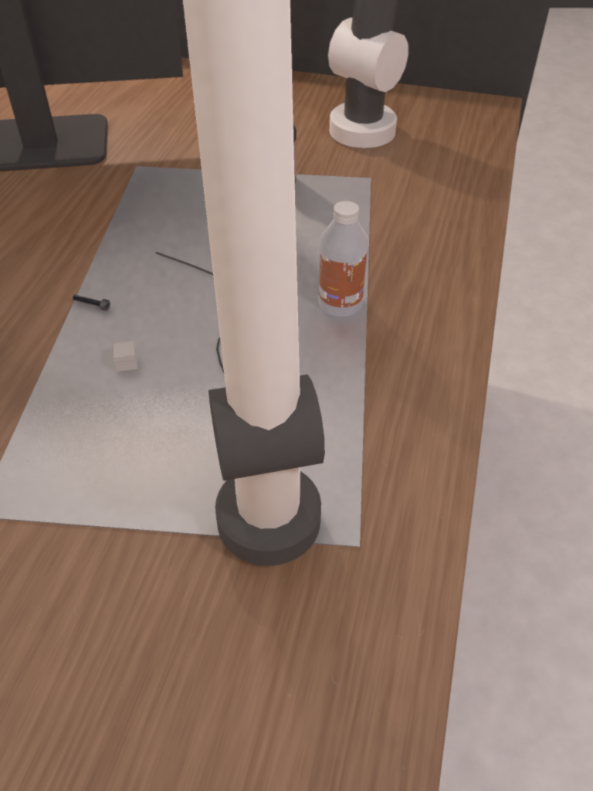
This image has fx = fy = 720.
What's the range from the camera to the bottle at (343, 262)? -> about 89.0cm
Give the depth of the bolt at (101, 303) relative to the camera. -> about 94.8cm
Find the real distance, not the image one, between the spot at (221, 424) and the bolt at (101, 303). -> about 43.7cm
What is the depth value of the spot at (110, 673)? -> about 63.2cm
depth from camera for the spot at (320, 587) -> about 68.9cm
If you measured from the camera, would the spot at (221, 424) or the spot at (149, 58) be closer? -> the spot at (221, 424)
Based on this photo, what's the distance between the bottle at (343, 262) and the spot at (149, 58)? -> about 57.0cm
